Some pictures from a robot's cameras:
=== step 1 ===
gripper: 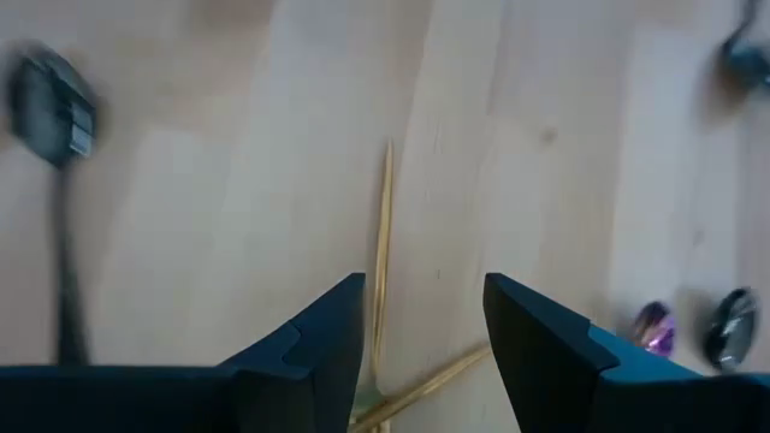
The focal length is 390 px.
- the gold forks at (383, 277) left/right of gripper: left
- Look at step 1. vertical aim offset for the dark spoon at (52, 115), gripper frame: 3.9 cm up
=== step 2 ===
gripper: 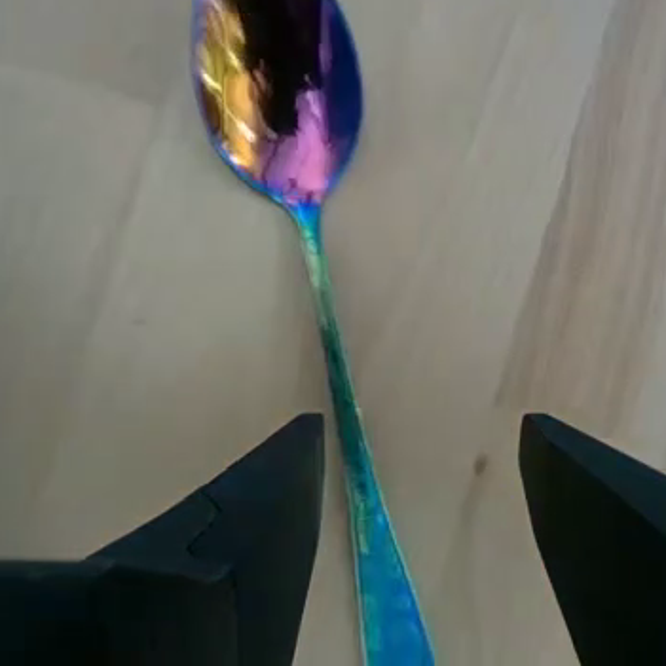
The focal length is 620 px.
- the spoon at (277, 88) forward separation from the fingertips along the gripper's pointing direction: 5.0 cm
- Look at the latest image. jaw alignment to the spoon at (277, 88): 2.9 cm to the left / 5.9 cm up
